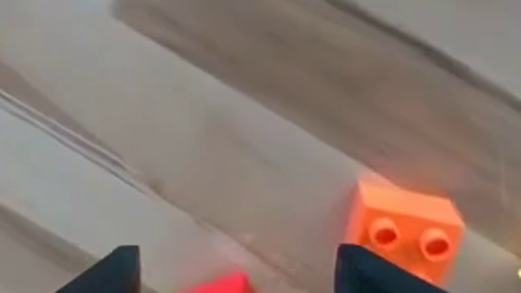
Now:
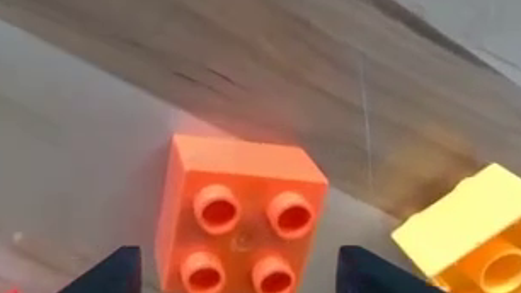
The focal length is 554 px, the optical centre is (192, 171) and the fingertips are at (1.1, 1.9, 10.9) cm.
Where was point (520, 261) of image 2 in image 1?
out of view
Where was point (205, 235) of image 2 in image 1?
[375, 250]
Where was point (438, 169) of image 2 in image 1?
out of view
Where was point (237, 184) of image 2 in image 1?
[399, 219]
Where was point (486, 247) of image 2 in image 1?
out of view
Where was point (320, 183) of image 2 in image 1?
[458, 225]
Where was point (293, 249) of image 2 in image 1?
[435, 268]
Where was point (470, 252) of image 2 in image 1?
out of view
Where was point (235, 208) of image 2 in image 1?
[396, 235]
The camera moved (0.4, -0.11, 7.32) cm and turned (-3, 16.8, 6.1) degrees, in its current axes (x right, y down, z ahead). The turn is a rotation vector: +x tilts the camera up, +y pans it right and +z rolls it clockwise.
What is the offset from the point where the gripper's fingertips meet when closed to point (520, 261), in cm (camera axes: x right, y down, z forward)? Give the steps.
Match in image 1: out of view, so can't triangulate
Depth ≈ 13.2 cm
Right of the camera = (x - centre x) * depth / focal length = (520 - 192) * 13.2 / 554 = 7.8 cm
Down from the camera = (y - centre y) * depth / focal length = (261 - 171) * 13.2 / 554 = 2.1 cm
From the fingertips = (right, down, depth) - fingertips = (7.8, 2.1, 13.2) - (1.1, 1.9, 10.9) = (6.7, 0.2, 2.3) cm
Between the fingers? no
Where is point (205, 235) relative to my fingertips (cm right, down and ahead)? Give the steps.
Match in image 1: (375, 250)
Lens distortion: small
Without the rotation = (375, 250) rotated by (3, -16.8, -6.1) degrees = (211, 207)
Shift in y = 207 - 235 = -28 px
Pixels from centre = 207 - 171 = 36 px
Depth = (focal length * move down - pixels from centre * move ahead) / shift = (554 * (-0.11) - 36 * 7.32) / (-28) = (-60.94 - 263.52) / (-28) = -324.46 / (-28) = 11.6 cm
Right of the camera = (x - centre x) * depth / focal length = (205 - 192) * 11.6 / 554 = 0.3 cm
Down from the camera = (y - centre y) * depth / focal length = (235 - 171) * 11.6 / 554 = 1.3 cm
From the fingertips = (right, down, depth) - fingertips = (0.3, 1.3, 11.6) - (1.1, 1.9, 10.9) = (-0.8, -0.6, 0.7) cm
Between the fingers? maybe
